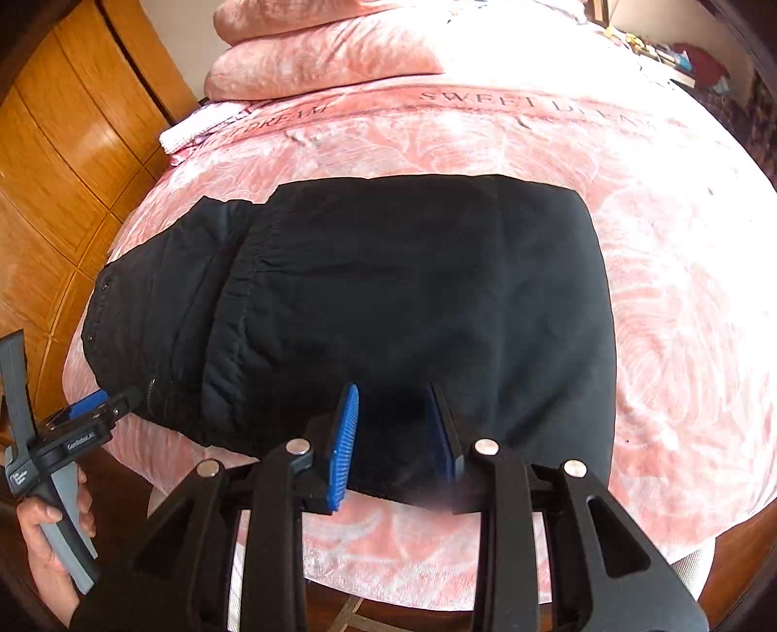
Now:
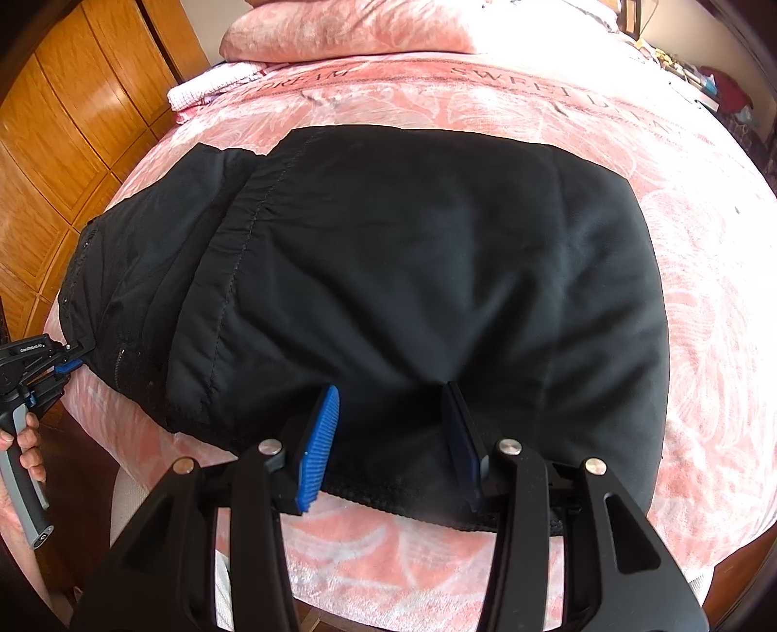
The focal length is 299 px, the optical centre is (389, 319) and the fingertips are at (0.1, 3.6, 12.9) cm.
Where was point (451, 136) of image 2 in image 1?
[409, 181]
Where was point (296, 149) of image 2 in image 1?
[284, 205]
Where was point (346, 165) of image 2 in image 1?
[324, 217]
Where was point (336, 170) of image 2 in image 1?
[317, 223]
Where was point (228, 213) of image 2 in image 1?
[235, 264]
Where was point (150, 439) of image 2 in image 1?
[184, 457]
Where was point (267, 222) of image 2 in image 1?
[265, 273]
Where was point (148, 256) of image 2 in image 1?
[168, 298]
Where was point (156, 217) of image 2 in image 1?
[169, 263]
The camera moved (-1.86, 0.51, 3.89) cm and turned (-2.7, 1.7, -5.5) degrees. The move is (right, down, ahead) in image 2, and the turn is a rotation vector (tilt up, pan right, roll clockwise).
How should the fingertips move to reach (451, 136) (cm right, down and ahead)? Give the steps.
In image 1: (409, 181)
Lens distortion: too large to triangulate
Estimated depth ≈ 14.9 cm
Right of the camera ≈ 3.6 cm
Down from the camera ≈ -10.7 cm
From the fingertips = (right, down, depth) - fingertips = (3.6, -10.7, 14.9) - (0.1, 3.6, 12.9) = (3.5, -14.3, 2.0) cm
Is that point where the fingertips would close? no
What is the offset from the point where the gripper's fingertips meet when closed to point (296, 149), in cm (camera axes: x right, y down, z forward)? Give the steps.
In image 1: (284, 205)
Lens distortion: too large to triangulate
Estimated depth ≈ 16.5 cm
Right of the camera ≈ -6.1 cm
Down from the camera ≈ -11.0 cm
From the fingertips = (right, down, depth) - fingertips = (-6.1, -11.0, 16.5) - (0.1, 3.6, 12.9) = (-6.2, -14.6, 3.6) cm
Is that point where the fingertips would close? no
